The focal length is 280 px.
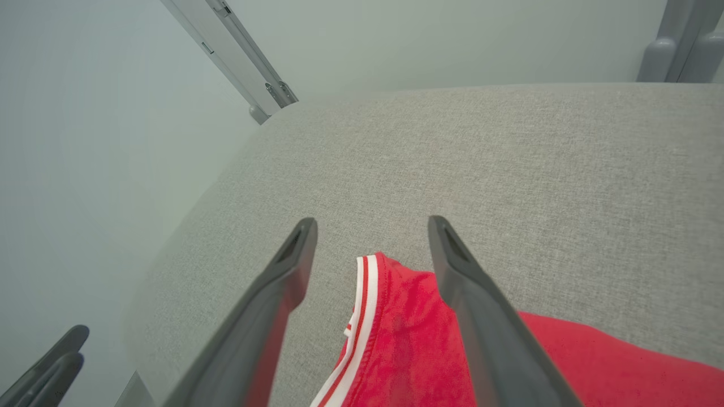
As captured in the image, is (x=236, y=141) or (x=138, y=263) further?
(x=236, y=141)

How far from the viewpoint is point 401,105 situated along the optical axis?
0.384 meters

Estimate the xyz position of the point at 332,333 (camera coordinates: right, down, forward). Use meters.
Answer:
(-0.024, 0.108, 0.229)

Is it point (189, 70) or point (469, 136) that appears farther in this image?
point (189, 70)

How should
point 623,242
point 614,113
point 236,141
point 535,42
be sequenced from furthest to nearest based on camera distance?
point 236,141 > point 535,42 > point 614,113 > point 623,242

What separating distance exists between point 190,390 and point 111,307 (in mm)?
855

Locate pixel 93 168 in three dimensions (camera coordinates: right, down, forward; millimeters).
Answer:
(-614, -77, 613)

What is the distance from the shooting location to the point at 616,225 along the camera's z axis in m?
0.184

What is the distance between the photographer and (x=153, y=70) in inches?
27.59

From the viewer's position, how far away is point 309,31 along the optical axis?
75.0cm

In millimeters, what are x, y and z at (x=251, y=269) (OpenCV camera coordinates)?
(-125, 76, 315)

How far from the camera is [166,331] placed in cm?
33.7

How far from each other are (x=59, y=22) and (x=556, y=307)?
0.966 metres

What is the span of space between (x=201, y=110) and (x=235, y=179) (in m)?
0.489

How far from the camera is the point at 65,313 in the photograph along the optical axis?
1.897ft

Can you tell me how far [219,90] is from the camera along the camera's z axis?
0.847 metres

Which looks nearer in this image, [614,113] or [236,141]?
[614,113]

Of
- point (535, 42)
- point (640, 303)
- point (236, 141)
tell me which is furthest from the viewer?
point (236, 141)

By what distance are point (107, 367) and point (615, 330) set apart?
0.952 m

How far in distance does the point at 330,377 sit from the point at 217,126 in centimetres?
85.7

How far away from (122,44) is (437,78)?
0.770 meters

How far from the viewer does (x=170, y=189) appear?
2.464 ft

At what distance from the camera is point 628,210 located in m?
0.186
